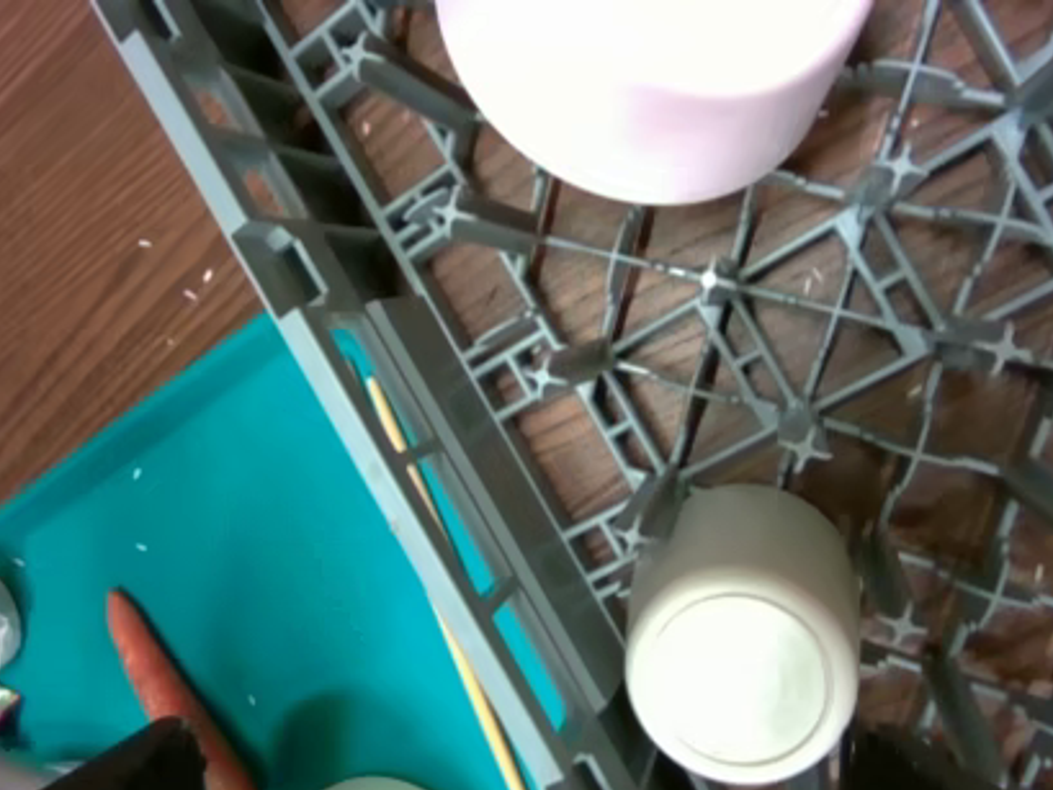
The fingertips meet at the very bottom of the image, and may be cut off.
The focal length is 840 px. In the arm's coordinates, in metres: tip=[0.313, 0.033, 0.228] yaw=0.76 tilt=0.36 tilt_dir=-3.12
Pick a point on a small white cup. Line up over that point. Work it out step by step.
Small white cup: pixel (745, 582)
Going straight down, the gripper lands at: (691, 443)
Offset right in the picture ≈ 0.022 m
Offset up in the picture ≈ -0.016 m
Picture right, in the arm's axes = (cos(yaw), sin(yaw)) = (cos(0.76), sin(0.76)) = (0.725, 0.689)
Picture up, in the arm's axes = (-sin(yaw), cos(yaw)) = (-0.689, 0.725)
Move = offset right * picture right + offset up * picture up = 0.022 * (0.725, 0.689) + (-0.016) * (-0.689, 0.725) = (0.027, 0.004) m
Goal = tip + move = (0.313, 0.033) + (0.027, 0.004) = (0.340, 0.037) m
Distance to move = sqrt(0.027^2 + 0.004^2) = 0.027 m
Lined up before the move (within 0.02 m)? 0.027 >= 0.02, so no
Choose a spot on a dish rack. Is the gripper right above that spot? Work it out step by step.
Dish rack: pixel (979, 400)
Going straight down, the gripper lands at: (691, 443)
Offset right in the picture ≈ 0.096 m
Offset up in the picture ≈ 0.021 m
Picture right, in the arm's axes = (cos(yaw), sin(yaw)) = (cos(0.76), sin(0.76)) = (0.725, 0.689)
Picture up, in the arm's axes = (-sin(yaw), cos(yaw)) = (-0.689, 0.725)
Move = offset right * picture right + offset up * picture up = 0.096 * (0.725, 0.689) + 0.021 * (-0.689, 0.725) = (0.055, 0.081) m
Goal = tip + move = (0.313, 0.033) + (0.055, 0.081) = (0.368, 0.114) m
Distance to move = sqrt(0.055^2 + 0.081^2) = 0.098 m
Lined up (within 0.02 m)? 0.098 >= 0.02, so no
